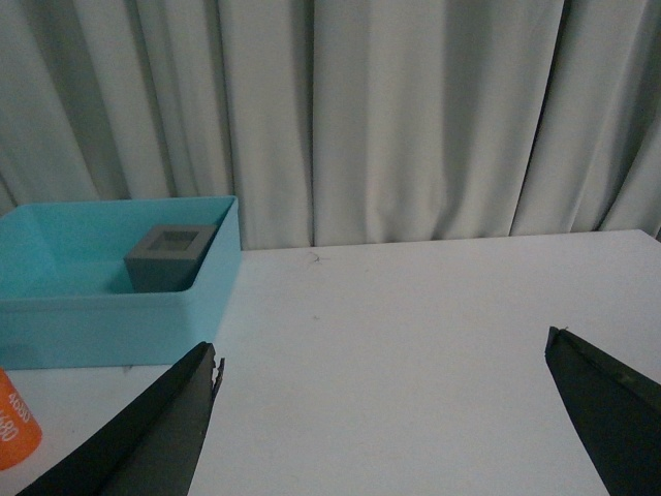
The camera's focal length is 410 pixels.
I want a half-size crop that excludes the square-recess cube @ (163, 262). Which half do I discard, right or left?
left
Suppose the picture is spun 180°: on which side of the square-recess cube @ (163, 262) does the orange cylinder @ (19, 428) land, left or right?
right
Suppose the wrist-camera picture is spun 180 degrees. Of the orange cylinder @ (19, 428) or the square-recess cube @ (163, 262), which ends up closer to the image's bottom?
the square-recess cube
